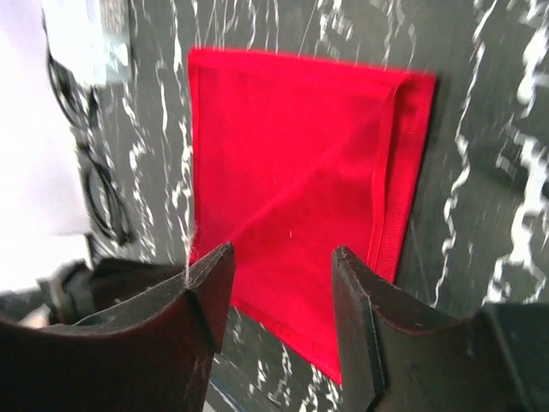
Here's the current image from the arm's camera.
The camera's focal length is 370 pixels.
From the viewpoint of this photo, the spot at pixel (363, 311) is 3 inches away.
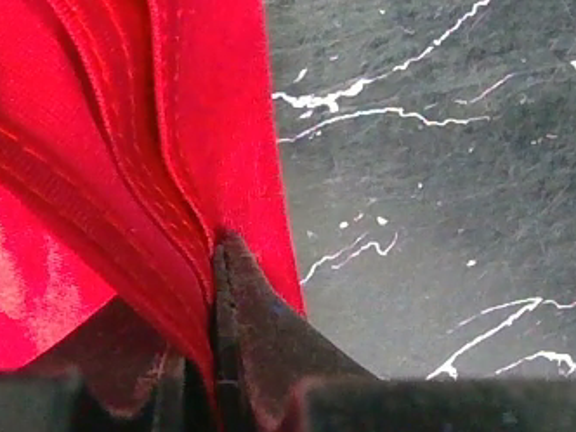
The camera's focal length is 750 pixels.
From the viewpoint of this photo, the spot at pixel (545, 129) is 7 inches away.
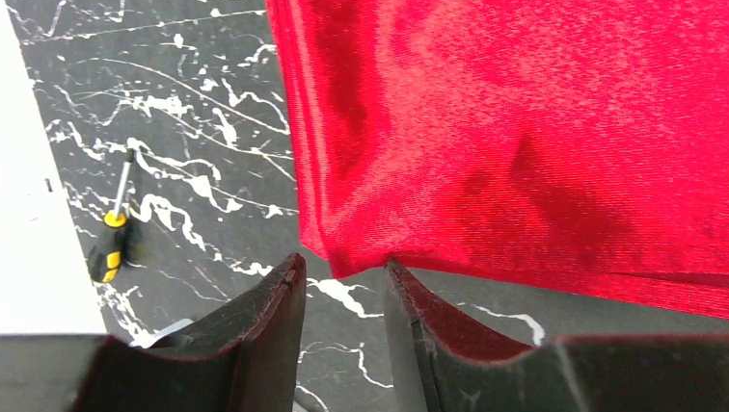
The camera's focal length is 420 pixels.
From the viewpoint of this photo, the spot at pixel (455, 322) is 3 inches away.
